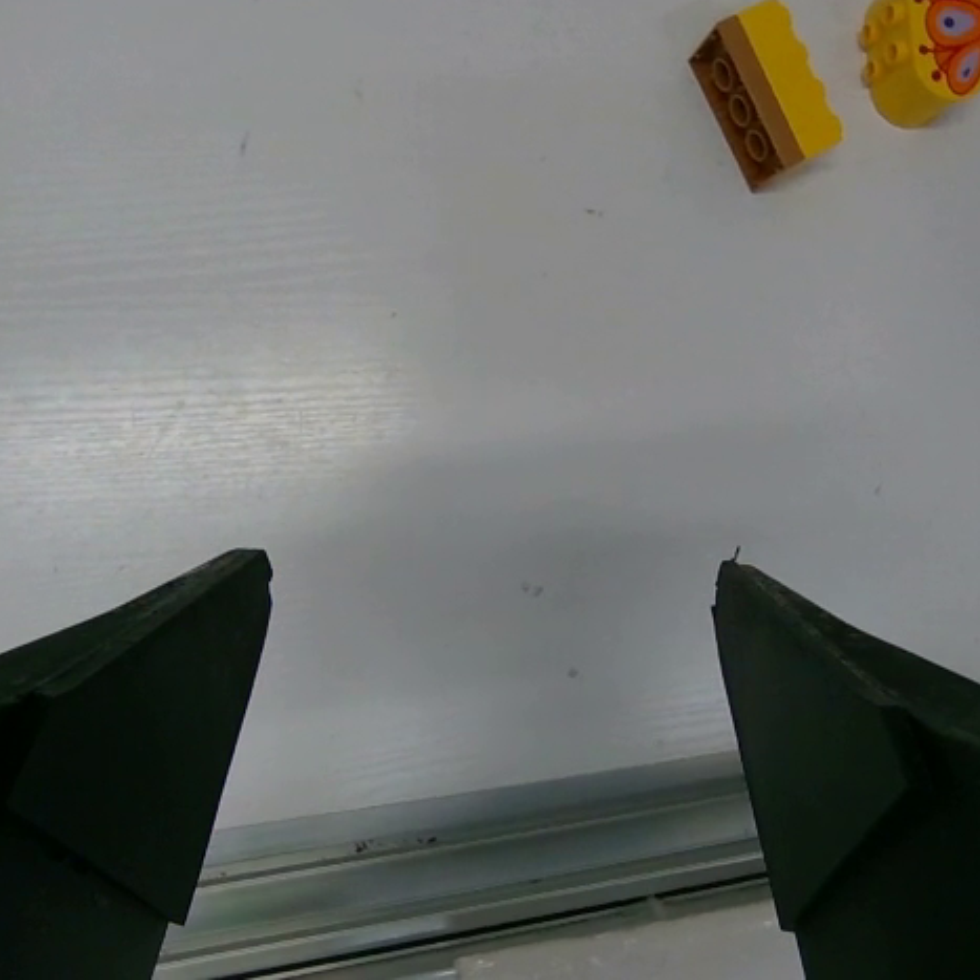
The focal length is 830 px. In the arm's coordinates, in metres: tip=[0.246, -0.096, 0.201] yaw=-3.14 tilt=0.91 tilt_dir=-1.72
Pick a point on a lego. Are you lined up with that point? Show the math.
Lego: at (752, 68)
Going straight down, the gripper lands at: (420, 529)
Offset right in the image ≈ 0.127 m
Offset up in the image ≈ 0.185 m
Image right, in the arm's axes = (cos(yaw), sin(yaw)) = (cos(-3.14), sin(-3.14)) = (-1.000, -0.002)
Image up, in the arm's axes = (-sin(yaw), cos(yaw)) = (0.002, -1.000)
Move = offset right × image right + offset up × image up = 0.127 × (-1.000, -0.002) + 0.185 × (0.002, -1.000) = (-0.127, -0.185) m
New position = tip + move = (0.246, -0.096) + (-0.127, -0.185) = (0.119, -0.281) m
Length of the move = √((-0.127)² + (-0.185)²) = 0.224 m
Lined up (within 0.02 m)? 0.224 ≥ 0.02, so no
